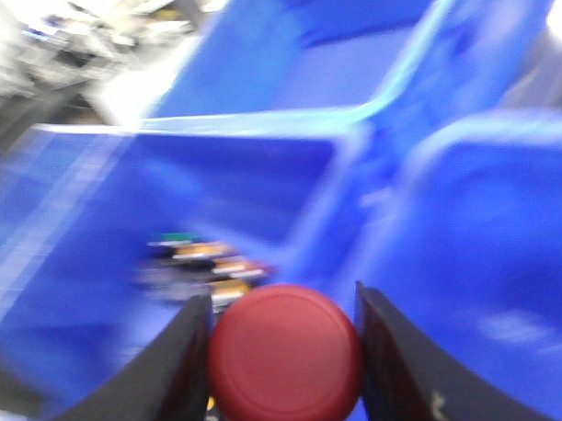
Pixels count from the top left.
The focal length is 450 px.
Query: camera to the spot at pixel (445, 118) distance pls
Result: 14.2in
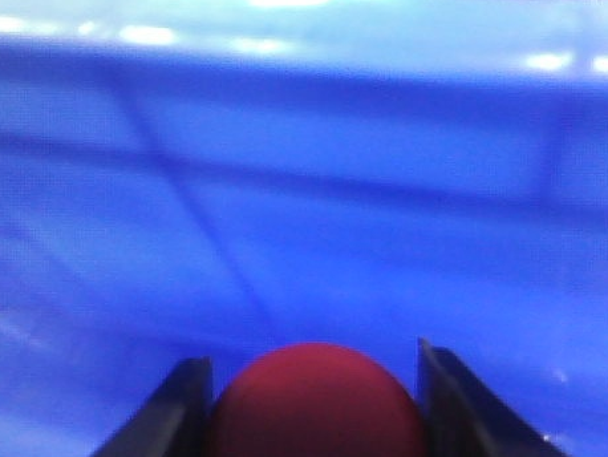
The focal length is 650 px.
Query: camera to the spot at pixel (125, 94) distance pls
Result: 4.6in
